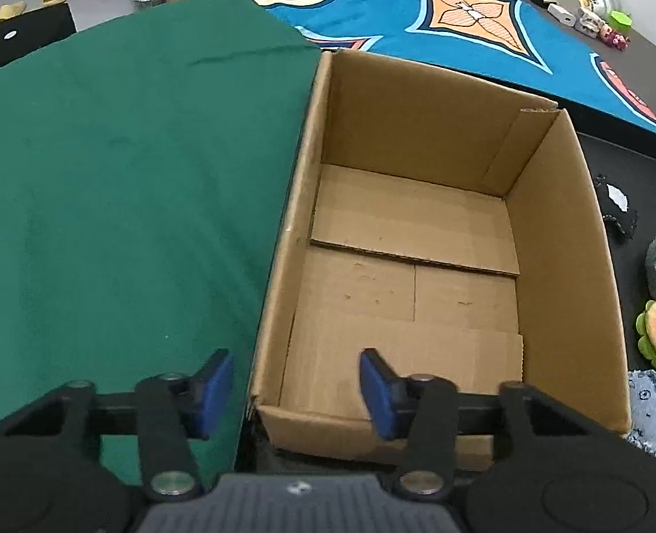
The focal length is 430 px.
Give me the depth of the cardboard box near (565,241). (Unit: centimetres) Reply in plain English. It's about 21.6 centimeters away.
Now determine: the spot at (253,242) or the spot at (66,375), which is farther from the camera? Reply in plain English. Looks like the spot at (253,242).
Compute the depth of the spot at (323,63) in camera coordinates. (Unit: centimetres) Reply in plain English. The depth is 22.7 centimeters.
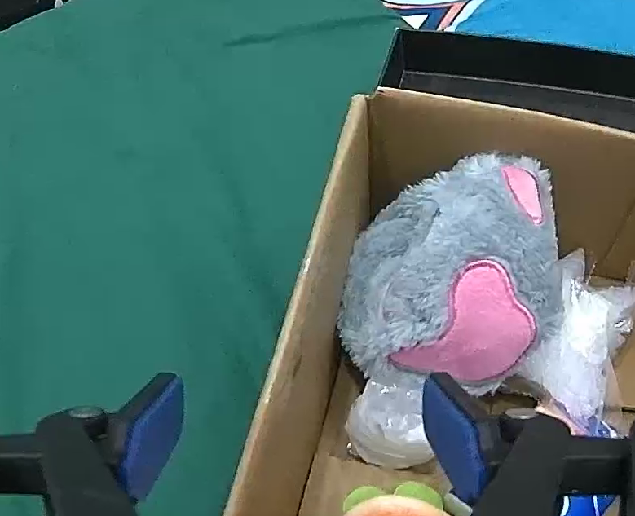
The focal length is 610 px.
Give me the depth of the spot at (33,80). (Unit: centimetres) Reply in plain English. It's about 43.6 centimeters away.
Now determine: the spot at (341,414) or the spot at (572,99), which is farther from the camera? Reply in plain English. Looks like the spot at (572,99).
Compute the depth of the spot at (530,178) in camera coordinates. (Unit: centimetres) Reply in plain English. The depth is 21.8 centimeters.
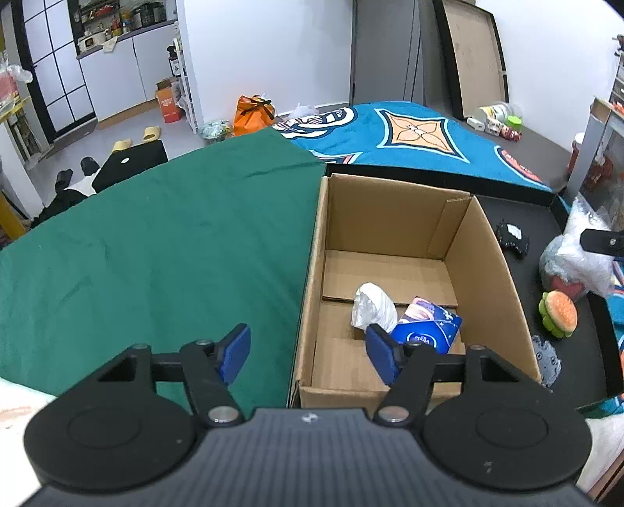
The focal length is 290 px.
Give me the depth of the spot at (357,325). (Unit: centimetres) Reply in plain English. It's about 23.5 centimeters away.
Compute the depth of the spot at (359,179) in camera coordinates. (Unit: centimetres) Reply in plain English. The depth is 26.3 centimeters.
